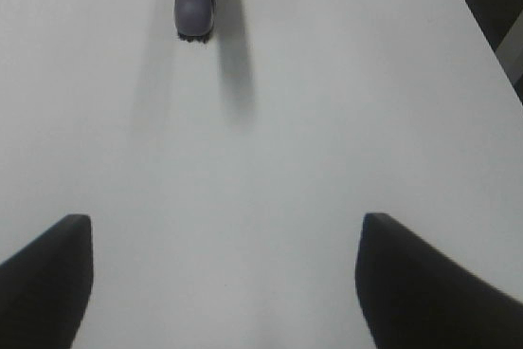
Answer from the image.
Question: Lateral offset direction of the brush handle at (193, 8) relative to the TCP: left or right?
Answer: left

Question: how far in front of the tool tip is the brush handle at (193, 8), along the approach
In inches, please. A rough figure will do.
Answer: 11

